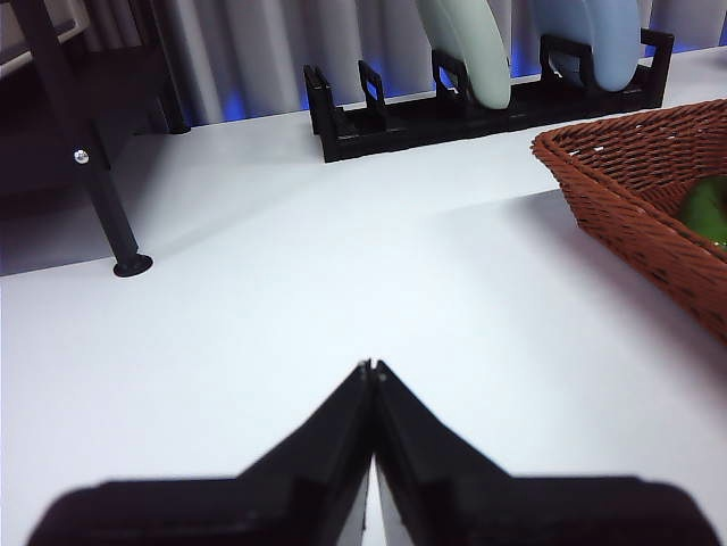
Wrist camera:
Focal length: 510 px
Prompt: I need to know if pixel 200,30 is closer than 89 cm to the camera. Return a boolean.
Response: true

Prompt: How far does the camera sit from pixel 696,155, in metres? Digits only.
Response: 0.396

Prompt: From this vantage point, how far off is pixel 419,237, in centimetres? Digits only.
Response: 39.7

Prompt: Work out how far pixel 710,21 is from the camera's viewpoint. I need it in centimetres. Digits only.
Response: 80.0

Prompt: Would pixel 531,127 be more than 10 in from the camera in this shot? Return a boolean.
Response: true

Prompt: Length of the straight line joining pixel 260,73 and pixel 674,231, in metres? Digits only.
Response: 0.606

